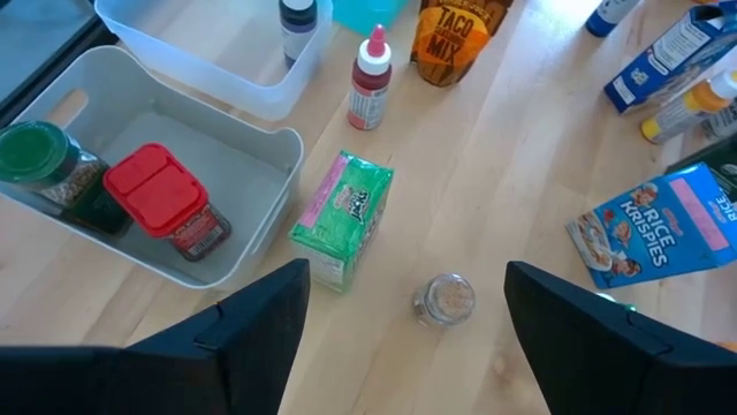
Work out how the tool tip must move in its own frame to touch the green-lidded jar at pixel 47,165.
Left 21 cm; up 0 cm; forward 13 cm.

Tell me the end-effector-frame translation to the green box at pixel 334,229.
Left 3 cm; down 3 cm; forward 11 cm.

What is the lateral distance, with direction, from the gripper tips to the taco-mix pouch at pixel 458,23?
Right 7 cm.

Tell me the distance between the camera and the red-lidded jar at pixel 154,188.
26 cm.

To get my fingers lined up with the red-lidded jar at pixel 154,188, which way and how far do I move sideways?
Left 16 cm.

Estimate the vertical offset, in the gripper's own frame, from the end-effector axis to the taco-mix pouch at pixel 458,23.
Up 10 cm.

